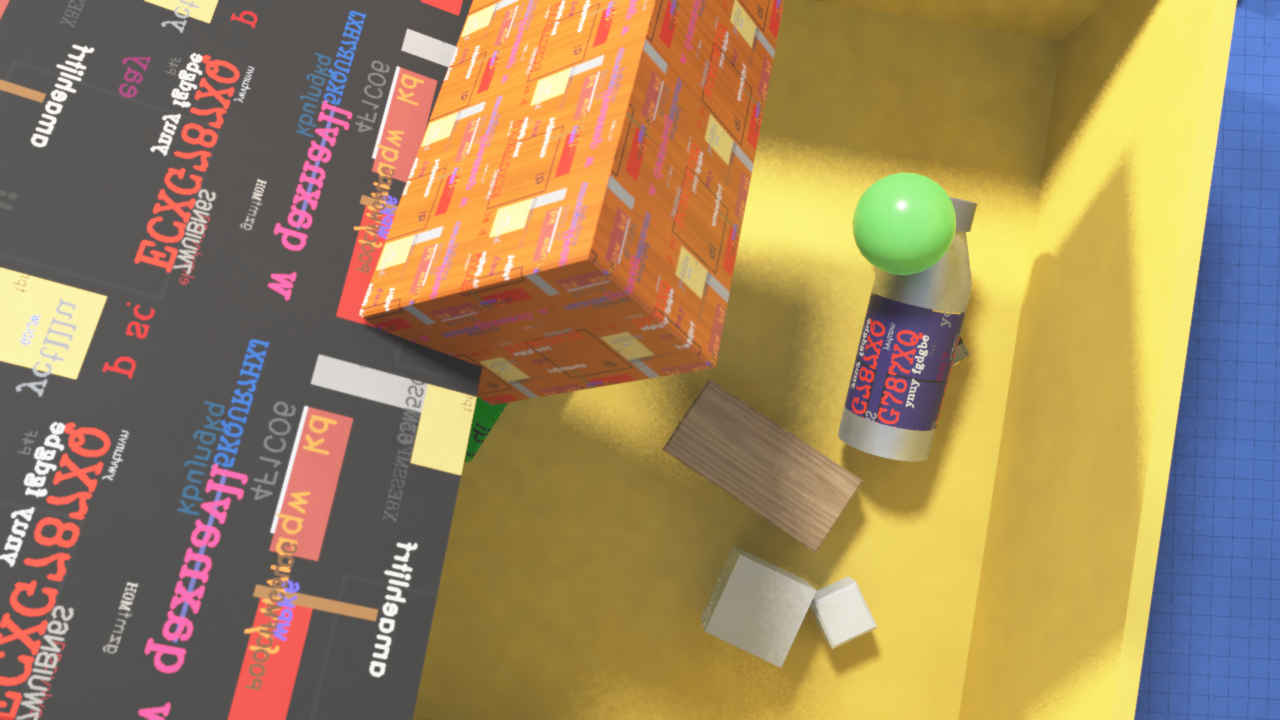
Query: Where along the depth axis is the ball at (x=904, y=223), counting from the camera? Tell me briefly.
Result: 0.468 m, roughly.
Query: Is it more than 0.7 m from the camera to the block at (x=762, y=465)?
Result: no
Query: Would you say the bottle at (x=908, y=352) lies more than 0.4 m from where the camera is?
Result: yes
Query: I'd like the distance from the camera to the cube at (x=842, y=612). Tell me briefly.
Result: 0.535 m, roughly.
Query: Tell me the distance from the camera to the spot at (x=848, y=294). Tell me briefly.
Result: Depth: 0.567 m.
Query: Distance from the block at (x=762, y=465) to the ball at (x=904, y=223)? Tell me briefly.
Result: It comes to 0.134 m.
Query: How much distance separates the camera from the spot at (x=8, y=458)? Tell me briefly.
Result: Its depth is about 0.312 m.
